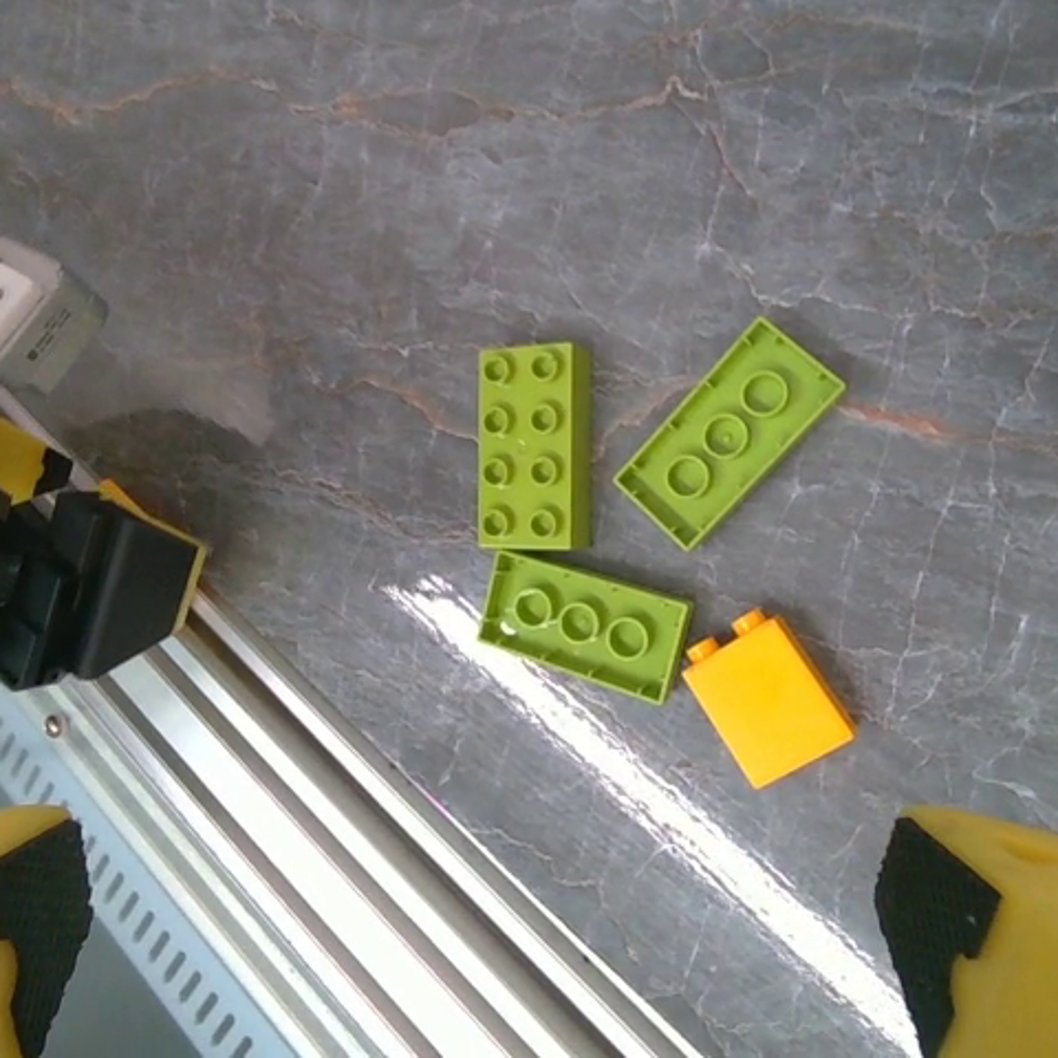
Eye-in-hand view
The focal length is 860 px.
How wide is the orange lego seen at [770, 706], for grasping purposes? -> Roughly 32 mm.
Hey, how wide's the green brick seen at [761, 397]? -> Looks like 32 mm.
I need the length of the green brick seen at [761, 397]. -> 64 mm.
From this vantage point, how far off is the green brick seen at [761, 397]? -> I'd say 249 mm.
For the log: distance between the orange lego seen at [770, 706] and the green brick seen at [761, 397]? -> They're about 88 mm apart.
